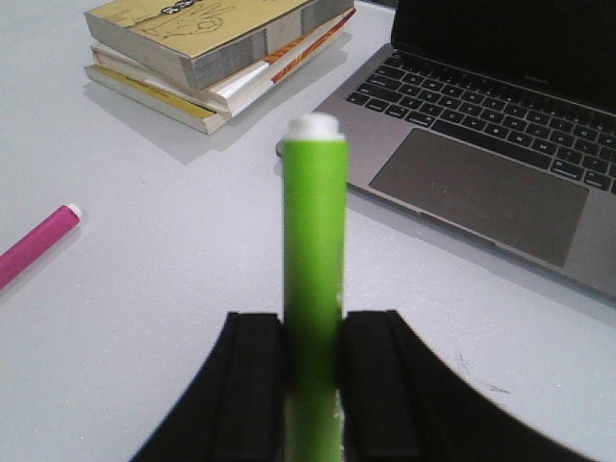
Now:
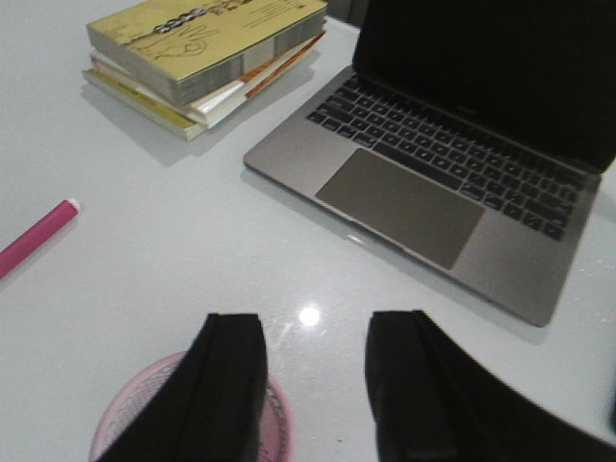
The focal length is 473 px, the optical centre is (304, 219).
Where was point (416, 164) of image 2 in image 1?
[488, 141]
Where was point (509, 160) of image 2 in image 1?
[602, 131]
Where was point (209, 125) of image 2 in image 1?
[232, 113]
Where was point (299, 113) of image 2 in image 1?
[337, 95]
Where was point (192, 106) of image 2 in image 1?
[212, 90]
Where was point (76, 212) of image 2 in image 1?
[78, 219]
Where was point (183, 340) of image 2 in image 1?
hidden
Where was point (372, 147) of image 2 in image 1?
[431, 126]
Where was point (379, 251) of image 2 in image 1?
[460, 248]
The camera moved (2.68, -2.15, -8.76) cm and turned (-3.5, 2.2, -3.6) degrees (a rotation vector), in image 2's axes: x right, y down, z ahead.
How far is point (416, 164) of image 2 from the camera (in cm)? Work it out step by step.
In image 1: (488, 141)
Lens distortion: small
Corrected for the turn = (488, 141) rotated by (3.5, -2.2, 3.6) degrees = (475, 124)
Parallax in x = 475 - 416 = 59 px
Pixels from centre = 475 - 304 = 171 px
Depth = (focal length * move right - pixels from centre * move ahead) / parallax = (473 * 2.68 - 171 * (-8.76)) / 59 = (1267.64 - (-1497.96)) / 59 = 2765.6 / 59 = 46.9 cm
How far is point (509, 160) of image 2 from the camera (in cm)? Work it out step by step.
In image 1: (602, 131)
Lens distortion: small
Corrected for the turn = (602, 131) rotated by (3.5, -2.2, 3.6) degrees = (586, 121)
Parallax in x = 586 - 509 = 77 px
Pixels from centre = 586 - 304 = 282 px
Depth = (focal length * move right - pixels from centre * move ahead) / parallax = (473 * 2.68 - 282 * (-8.76)) / 77 = (1267.64 - (-2470.32)) / 77 = 3737.96 / 77 = 48.5 cm
